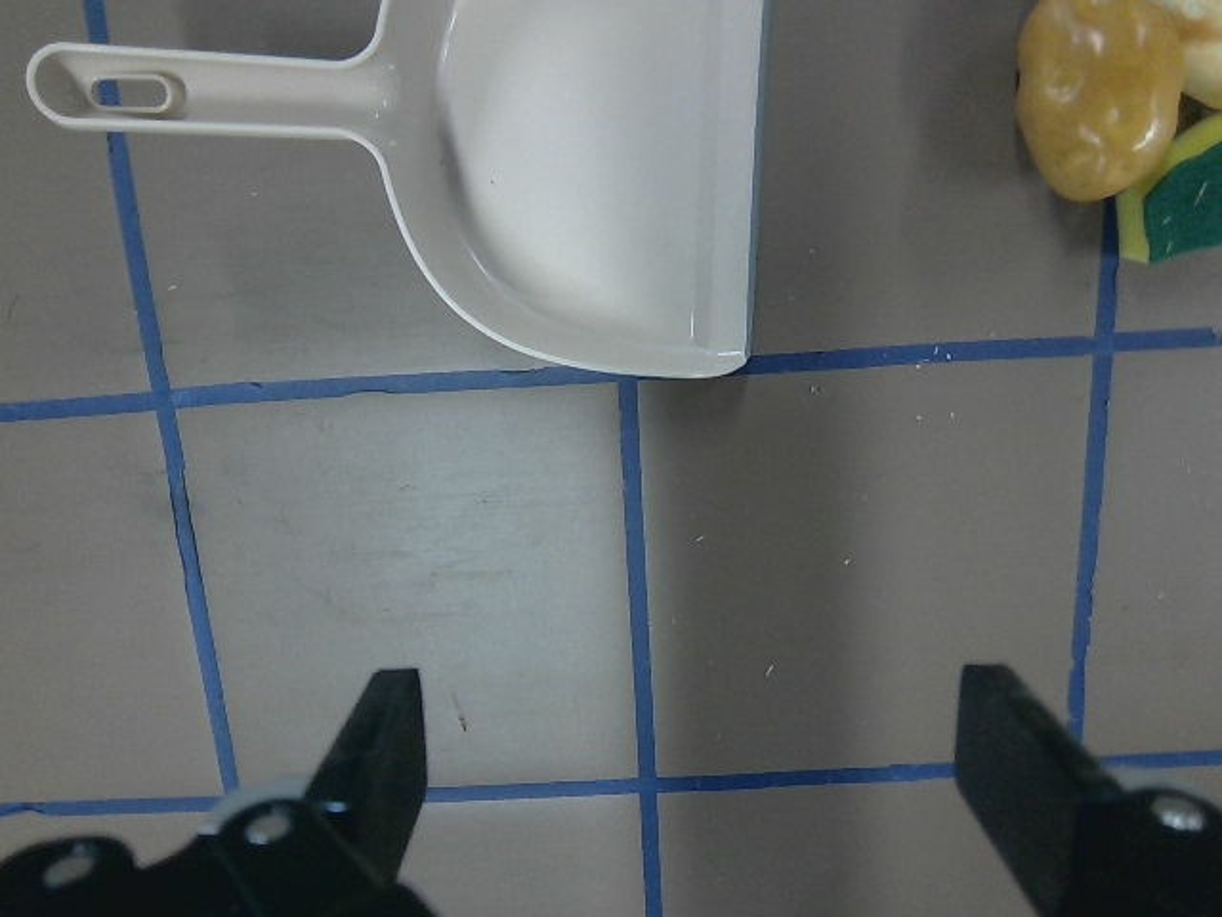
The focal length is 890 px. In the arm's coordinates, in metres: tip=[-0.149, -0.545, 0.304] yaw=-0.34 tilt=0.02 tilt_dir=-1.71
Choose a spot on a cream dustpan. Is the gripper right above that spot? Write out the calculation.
Cream dustpan: pixel (592, 172)
Where the gripper would land: (659, 395)
Error right in the picture ≈ -0.031 m
Error up in the picture ≈ 0.109 m
Picture right, in the arm's axes = (cos(yaw), sin(yaw)) = (cos(-0.34), sin(-0.34)) = (0.943, -0.333)
Picture up, in the arm's axes = (-sin(yaw), cos(yaw)) = (0.333, 0.943)
Move = error right × picture right + error up × picture up = -0.031 × (0.943, -0.333) + 0.109 × (0.333, 0.943) = (0.007, 0.113) m
Goal = tip + move = (-0.149, -0.545) + (0.007, 0.113) = (-0.142, -0.432) m
Distance to move = √(0.007² + 0.113²) = 0.113 m
Lined up (within 0.02 m)? 0.113 ≥ 0.02, so no
